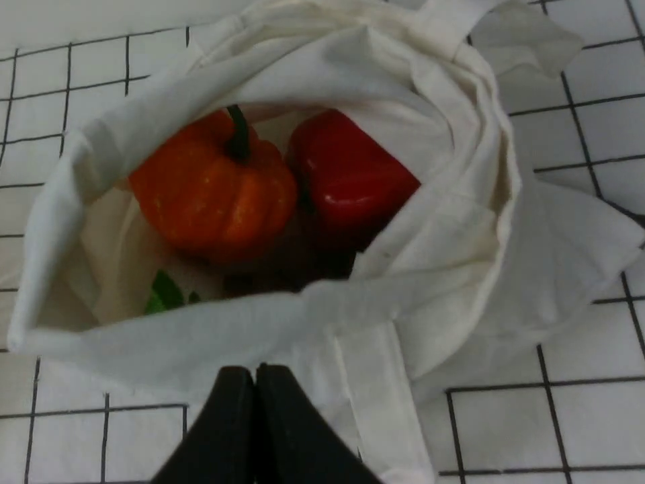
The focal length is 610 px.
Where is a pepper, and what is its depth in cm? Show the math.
Position in the image: (359, 185)
Endpoints: (301, 222), (373, 139)
Size in pixels = sqrt((373 - 301)^2 + (222 - 139)^2) = 110 px
Actual size ≈ 6.1 cm
Depth = focal length * actual size / size in pixels = 610 * 6.1 / 110 = 33.8 cm
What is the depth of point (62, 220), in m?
0.26
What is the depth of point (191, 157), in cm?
29.1
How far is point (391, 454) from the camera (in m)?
0.26
